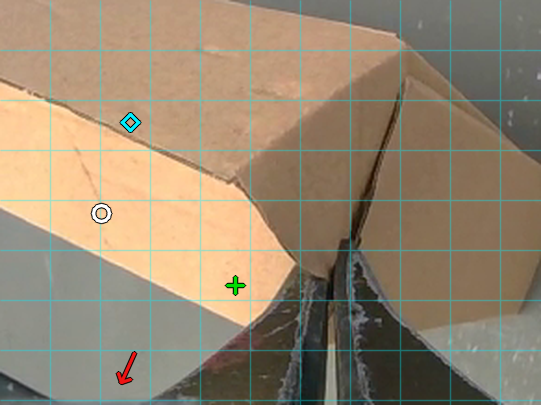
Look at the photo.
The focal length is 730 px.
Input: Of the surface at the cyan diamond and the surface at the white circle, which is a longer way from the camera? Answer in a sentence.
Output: That's the surface at the white circle.
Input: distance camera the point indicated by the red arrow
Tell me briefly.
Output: Looks like 427 mm.
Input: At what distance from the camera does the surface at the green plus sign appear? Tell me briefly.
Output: Roughly 165 mm.
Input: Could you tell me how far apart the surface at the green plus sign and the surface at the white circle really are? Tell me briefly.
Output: approx 46 mm
